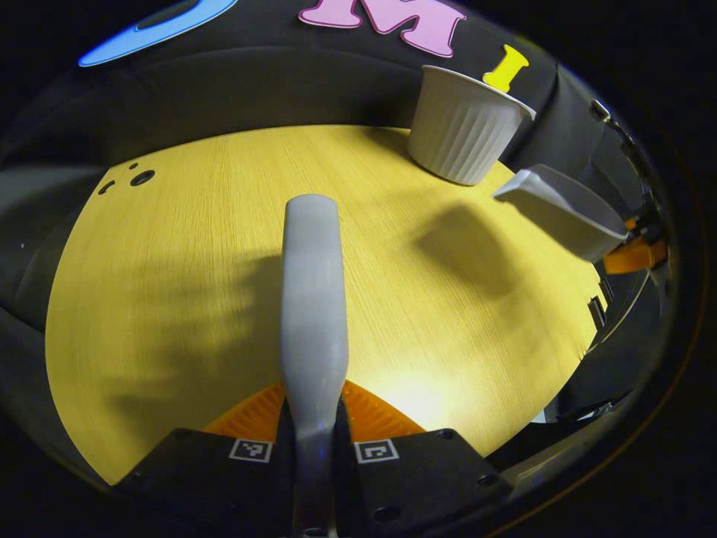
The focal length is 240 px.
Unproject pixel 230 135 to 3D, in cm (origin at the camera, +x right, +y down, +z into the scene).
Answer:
(-26.7, -34.6, 39.8)

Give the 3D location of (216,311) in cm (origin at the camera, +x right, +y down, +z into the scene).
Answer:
(-13.5, 4.8, 19.8)

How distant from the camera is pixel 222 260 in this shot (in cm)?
23.2

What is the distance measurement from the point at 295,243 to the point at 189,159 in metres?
0.411

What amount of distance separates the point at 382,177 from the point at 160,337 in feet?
1.371

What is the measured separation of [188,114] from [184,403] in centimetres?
53.8

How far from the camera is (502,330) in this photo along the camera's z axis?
0.270 m

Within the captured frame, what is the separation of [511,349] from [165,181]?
0.610 meters

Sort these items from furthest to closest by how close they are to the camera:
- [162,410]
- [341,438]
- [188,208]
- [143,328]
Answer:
[188,208] → [143,328] → [162,410] → [341,438]

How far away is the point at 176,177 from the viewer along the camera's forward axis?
11.63 inches

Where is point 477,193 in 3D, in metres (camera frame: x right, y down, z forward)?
(0.265, -0.181, 0.450)

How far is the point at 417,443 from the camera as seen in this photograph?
0.072 metres

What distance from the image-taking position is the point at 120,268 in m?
0.184

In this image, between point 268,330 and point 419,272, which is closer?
point 268,330

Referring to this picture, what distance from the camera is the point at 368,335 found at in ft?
0.739

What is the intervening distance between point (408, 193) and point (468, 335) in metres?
0.265

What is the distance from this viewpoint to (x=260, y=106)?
35.1 cm

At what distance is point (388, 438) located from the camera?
79mm

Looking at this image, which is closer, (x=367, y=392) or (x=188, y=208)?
(x=367, y=392)

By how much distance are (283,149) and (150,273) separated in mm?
351

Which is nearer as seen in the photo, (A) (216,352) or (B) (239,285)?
(A) (216,352)

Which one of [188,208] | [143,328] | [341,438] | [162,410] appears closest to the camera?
[341,438]

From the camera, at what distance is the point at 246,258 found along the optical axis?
241mm
